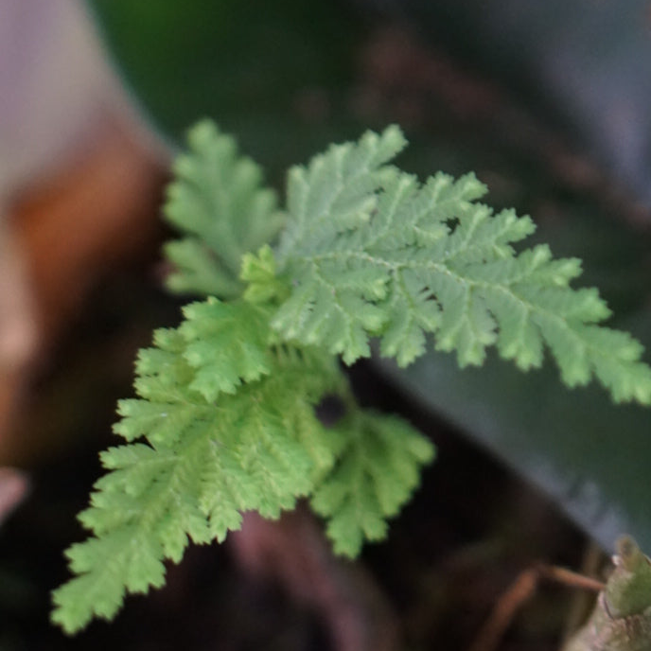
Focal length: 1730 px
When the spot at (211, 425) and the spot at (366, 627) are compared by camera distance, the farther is the spot at (366, 627).
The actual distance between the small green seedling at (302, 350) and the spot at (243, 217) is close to 2.2 centimetres.
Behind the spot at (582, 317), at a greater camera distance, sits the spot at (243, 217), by 3.0 centimetres.
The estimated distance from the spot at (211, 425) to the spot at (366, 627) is 6.8 centimetres.
